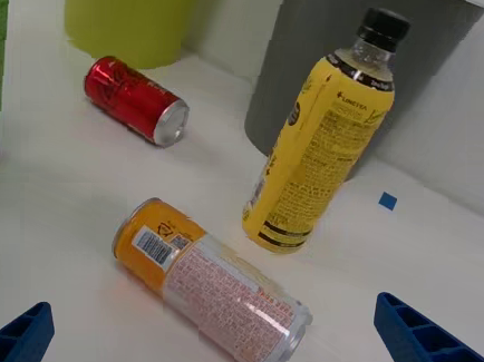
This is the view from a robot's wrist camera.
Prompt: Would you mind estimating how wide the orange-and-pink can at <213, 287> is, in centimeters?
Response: Approx. 5.3 cm.

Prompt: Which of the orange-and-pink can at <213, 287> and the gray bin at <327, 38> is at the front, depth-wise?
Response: The orange-and-pink can.

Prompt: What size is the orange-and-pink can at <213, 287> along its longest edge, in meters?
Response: Approx. 0.132 m.

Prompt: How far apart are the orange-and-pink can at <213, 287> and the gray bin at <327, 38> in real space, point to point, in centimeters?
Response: Approx. 27.4 cm.

